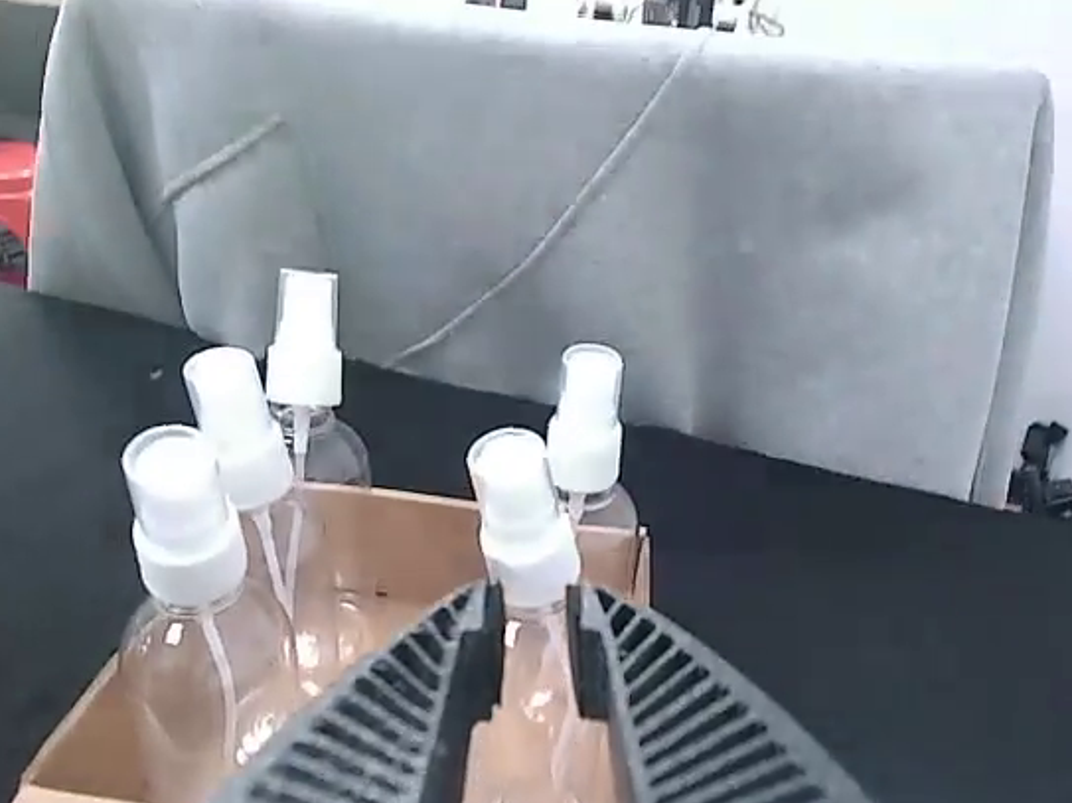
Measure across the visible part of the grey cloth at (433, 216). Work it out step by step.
True span ≈ 54.5 cm
Endpoints: (41, 169), (1033, 290)
Span in the image = sqrt((1033 - 41)^2 + (290 - 169)^2) = 999 px
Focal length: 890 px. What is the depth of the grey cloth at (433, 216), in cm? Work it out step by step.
Distance from the camera = focal length * true span / span in the image = 890 * 54.5 / 999 = 48.6 cm
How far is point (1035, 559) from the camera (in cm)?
41.7
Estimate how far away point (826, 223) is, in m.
0.47
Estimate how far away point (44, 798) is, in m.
0.23
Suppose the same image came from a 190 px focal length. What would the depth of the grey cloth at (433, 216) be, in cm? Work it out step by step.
Distance from the camera = focal length * true span / span in the image = 190 * 54.5 / 999 = 10.4 cm
